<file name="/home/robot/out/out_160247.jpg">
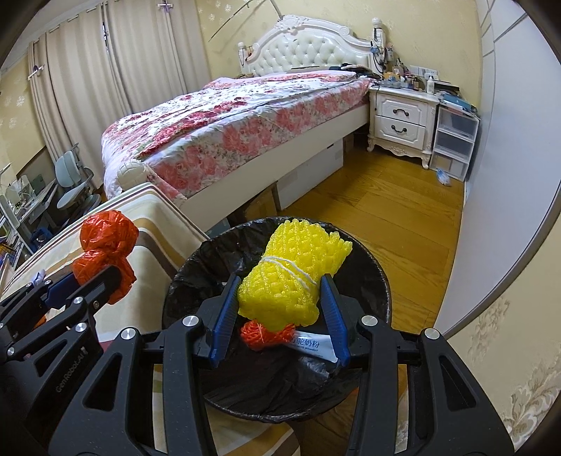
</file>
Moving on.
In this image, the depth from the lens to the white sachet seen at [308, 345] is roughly 28 centimetres.
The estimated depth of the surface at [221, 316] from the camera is 8 centimetres.
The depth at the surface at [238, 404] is 15 centimetres.
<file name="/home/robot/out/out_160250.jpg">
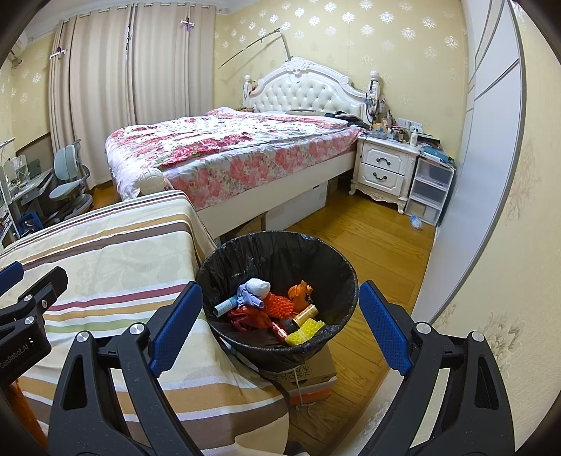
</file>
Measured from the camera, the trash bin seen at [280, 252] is 44 centimetres away.
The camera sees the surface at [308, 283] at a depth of 43 centimetres.
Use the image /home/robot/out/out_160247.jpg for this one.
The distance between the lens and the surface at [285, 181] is 111 centimetres.
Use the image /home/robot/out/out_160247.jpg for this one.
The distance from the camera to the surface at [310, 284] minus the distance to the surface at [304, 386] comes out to -12 centimetres.
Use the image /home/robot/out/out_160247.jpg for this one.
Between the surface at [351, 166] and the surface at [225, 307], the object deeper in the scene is the surface at [351, 166].
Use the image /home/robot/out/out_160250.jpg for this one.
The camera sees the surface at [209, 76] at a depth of 261 centimetres.
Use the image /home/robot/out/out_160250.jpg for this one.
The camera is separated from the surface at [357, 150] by 168 centimetres.
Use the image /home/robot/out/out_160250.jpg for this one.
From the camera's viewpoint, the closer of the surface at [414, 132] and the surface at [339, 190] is the surface at [414, 132].
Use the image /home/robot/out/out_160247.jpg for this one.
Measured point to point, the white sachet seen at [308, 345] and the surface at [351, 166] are 141 centimetres apart.
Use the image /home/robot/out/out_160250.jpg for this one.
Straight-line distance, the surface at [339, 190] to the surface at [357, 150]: 42 centimetres.
